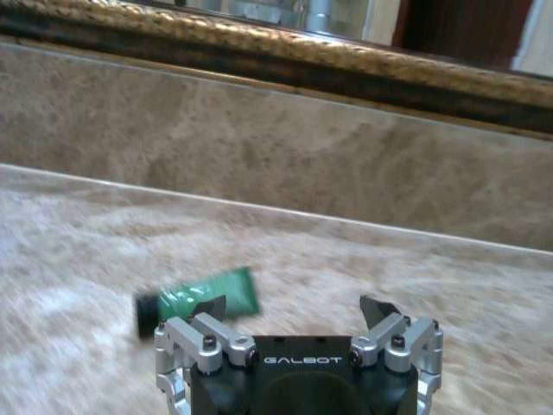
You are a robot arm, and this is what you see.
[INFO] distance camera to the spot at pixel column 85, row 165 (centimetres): 38.9
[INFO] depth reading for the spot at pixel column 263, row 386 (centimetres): 10.8
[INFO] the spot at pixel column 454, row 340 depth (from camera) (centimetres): 26.3
